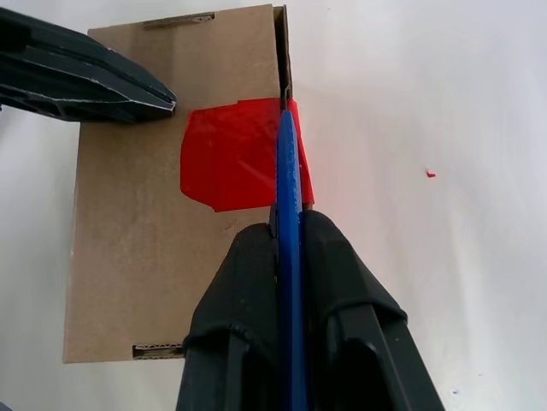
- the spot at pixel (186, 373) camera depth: 5.4 centimetres
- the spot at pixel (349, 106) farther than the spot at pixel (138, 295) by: 7.8 centimetres
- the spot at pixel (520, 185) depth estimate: 17.5 centimetres
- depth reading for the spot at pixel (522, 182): 17.5 centimetres
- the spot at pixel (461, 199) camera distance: 17.6 centimetres
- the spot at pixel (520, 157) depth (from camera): 17.8 centimetres
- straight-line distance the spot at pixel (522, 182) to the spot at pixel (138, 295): 19.5 centimetres
